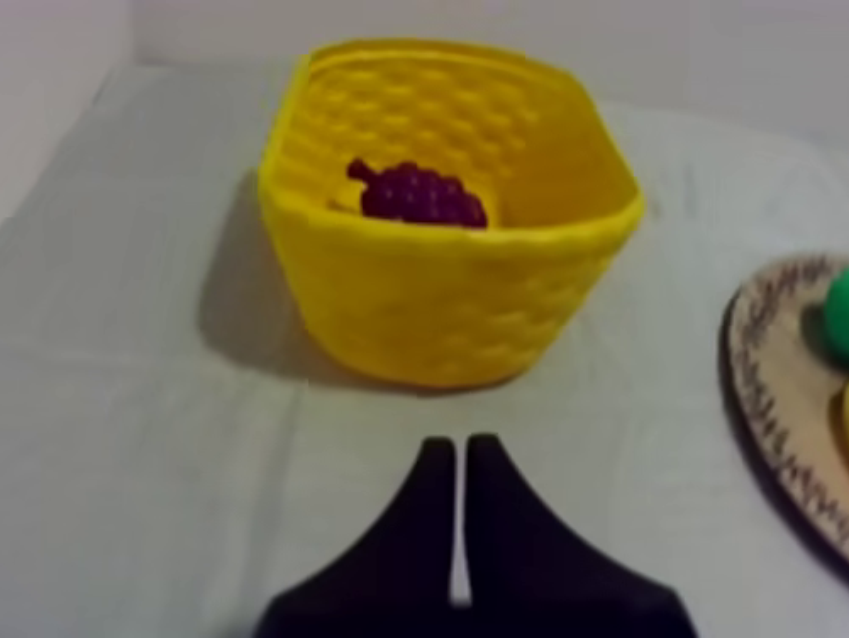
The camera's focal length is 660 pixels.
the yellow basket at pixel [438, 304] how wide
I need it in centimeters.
Looks like 17.5 centimeters.
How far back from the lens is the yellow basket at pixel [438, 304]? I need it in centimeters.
That's 30.2 centimeters.
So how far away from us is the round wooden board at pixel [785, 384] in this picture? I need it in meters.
The camera is 0.383 meters from the round wooden board at pixel [785, 384].
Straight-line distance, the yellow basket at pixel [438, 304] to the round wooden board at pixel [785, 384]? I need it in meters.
Around 0.243 meters.
